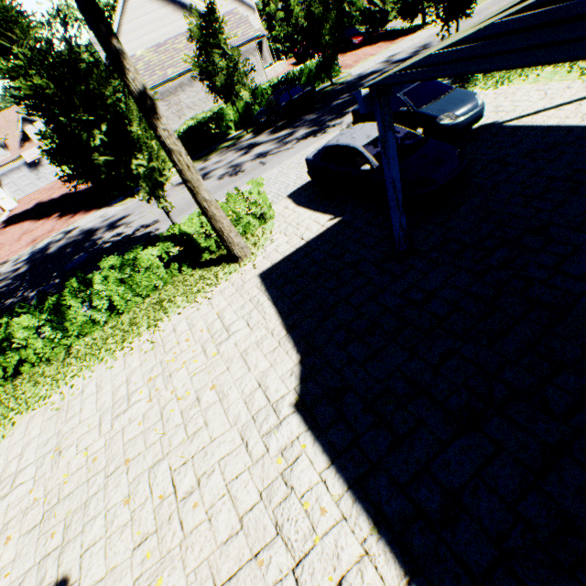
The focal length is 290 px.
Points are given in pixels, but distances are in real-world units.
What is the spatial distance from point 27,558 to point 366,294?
7169 mm

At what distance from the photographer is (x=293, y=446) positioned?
4359mm

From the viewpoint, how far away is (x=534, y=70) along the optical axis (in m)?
11.3

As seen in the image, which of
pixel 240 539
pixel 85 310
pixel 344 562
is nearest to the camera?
pixel 344 562

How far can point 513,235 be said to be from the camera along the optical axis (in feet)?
18.9

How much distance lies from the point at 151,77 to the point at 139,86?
2190 centimetres

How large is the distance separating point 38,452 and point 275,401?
534cm

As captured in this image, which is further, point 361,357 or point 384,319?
point 384,319

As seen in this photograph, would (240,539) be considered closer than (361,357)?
Yes

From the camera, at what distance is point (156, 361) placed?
689cm

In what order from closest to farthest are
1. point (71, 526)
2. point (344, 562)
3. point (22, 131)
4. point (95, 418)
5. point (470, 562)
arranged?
point (470, 562), point (344, 562), point (71, 526), point (95, 418), point (22, 131)

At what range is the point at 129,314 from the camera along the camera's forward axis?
8.93 m

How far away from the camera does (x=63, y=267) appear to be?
1459 cm

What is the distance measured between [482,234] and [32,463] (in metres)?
10.3

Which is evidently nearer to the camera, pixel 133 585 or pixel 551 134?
pixel 133 585

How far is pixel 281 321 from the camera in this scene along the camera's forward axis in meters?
6.34

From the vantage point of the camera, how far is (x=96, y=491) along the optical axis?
5.00m

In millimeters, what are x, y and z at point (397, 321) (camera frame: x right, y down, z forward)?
(1888, 519, 5277)

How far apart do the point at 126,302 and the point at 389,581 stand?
922 centimetres

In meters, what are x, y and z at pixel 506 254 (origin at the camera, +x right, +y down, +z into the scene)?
(4.01, -0.73, 5.50)

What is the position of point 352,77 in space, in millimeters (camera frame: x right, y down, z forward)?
(4702, -17168, 23328)

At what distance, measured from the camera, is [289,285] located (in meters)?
7.15

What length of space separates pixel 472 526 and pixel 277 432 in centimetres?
263
